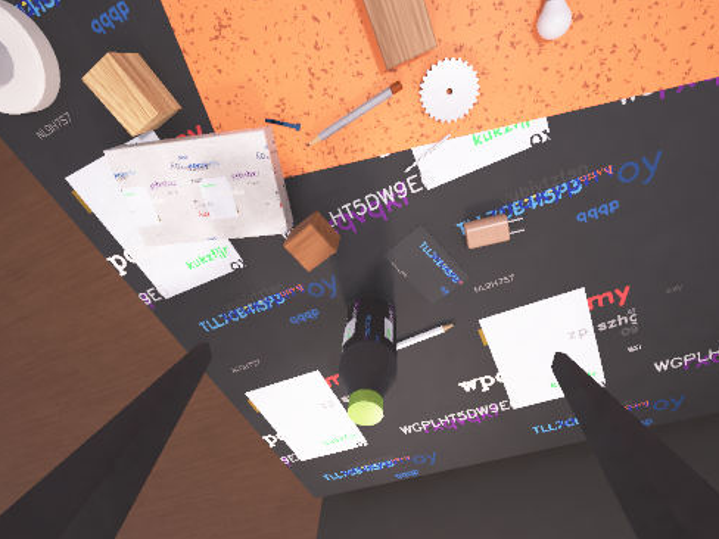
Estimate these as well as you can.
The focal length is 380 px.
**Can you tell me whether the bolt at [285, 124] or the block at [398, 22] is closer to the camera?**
The block

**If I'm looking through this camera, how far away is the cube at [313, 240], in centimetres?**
36.8 centimetres

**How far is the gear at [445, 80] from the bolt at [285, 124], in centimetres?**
14.6 centimetres

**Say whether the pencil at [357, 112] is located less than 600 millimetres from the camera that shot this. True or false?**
True

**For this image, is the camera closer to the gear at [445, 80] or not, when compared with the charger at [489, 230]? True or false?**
True

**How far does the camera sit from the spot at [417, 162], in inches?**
14.2 inches

